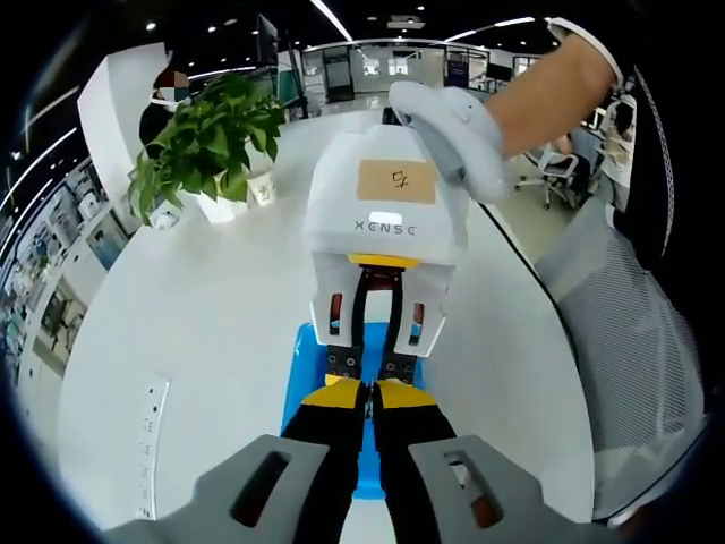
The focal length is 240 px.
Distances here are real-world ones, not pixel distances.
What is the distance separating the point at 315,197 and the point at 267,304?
28.6 centimetres

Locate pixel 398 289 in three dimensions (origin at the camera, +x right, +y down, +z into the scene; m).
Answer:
(0.019, 0.010, 0.144)

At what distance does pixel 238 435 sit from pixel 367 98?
5.96m

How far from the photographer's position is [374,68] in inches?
152.22

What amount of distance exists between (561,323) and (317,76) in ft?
19.44

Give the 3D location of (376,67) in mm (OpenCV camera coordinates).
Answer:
(224, -4570, 3841)

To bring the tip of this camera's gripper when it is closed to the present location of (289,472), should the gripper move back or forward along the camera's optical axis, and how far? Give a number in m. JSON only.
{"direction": "back", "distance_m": 0.074}

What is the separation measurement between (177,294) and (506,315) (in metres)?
0.56

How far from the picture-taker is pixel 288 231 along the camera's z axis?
1.450 feet

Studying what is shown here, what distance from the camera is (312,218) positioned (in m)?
0.08

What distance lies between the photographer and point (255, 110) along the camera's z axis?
35.8cm

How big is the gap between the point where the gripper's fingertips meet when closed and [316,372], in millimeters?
157

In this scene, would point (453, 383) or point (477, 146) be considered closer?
point (477, 146)

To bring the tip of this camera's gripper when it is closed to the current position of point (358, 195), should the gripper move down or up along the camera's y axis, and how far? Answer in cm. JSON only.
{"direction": "up", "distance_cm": 8.4}

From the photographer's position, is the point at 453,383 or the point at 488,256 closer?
the point at 453,383

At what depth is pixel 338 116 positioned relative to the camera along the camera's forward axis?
1262 millimetres

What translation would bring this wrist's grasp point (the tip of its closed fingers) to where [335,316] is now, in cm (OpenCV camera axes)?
(-2.3, -3.2, 3.2)

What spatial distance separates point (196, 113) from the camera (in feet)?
1.02

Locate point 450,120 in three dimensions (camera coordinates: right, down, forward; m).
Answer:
(0.031, -0.056, 0.071)

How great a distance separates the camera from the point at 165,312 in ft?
1.07

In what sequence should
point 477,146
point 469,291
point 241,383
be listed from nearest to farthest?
point 477,146, point 241,383, point 469,291

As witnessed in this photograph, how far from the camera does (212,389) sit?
237mm

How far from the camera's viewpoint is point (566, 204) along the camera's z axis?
174.3 cm

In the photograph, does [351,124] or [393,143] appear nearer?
[393,143]

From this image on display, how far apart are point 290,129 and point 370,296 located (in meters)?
1.27

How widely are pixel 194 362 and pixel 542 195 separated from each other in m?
2.73

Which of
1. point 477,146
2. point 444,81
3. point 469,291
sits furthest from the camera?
point 444,81
